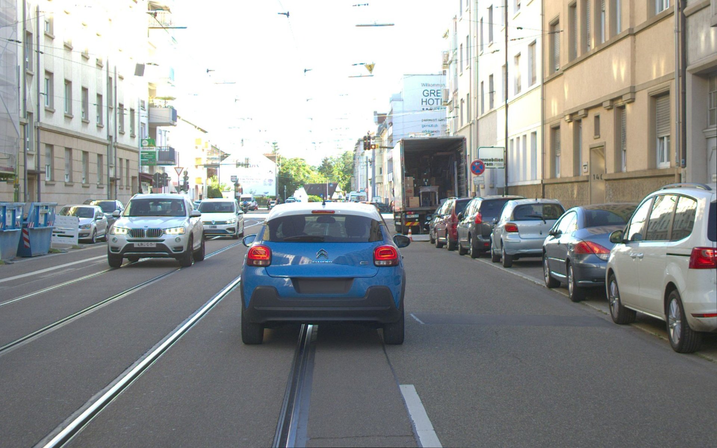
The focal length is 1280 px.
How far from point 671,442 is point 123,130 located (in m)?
66.9

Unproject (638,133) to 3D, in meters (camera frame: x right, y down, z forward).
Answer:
(7.11, -2.15, 32.15)

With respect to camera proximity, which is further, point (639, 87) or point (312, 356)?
point (639, 87)

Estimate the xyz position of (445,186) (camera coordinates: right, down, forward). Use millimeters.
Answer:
(3578, -1298, 51429)

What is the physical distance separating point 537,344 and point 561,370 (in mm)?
2125

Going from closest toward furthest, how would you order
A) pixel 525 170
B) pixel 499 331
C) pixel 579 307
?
1. pixel 499 331
2. pixel 579 307
3. pixel 525 170

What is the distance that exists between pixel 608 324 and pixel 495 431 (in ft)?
26.1

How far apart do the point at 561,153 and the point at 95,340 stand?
31757 millimetres

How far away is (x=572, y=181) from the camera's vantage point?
41.1 metres

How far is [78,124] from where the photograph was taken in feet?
199

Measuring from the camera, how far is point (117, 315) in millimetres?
16725

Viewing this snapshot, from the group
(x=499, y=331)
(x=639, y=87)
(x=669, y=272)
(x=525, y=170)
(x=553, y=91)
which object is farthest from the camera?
(x=525, y=170)

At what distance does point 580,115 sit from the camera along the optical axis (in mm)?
39437

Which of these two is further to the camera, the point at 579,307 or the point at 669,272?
the point at 579,307

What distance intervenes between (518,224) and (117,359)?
1702 centimetres

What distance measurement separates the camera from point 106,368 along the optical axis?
1160 cm

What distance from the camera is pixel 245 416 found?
9.08 m

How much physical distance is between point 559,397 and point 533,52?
134ft

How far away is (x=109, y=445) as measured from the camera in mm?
8107

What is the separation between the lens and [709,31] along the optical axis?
26015 millimetres

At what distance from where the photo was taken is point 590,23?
3780cm

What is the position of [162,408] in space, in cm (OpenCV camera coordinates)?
(-142, 138, 939)

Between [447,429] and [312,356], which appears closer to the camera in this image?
[447,429]
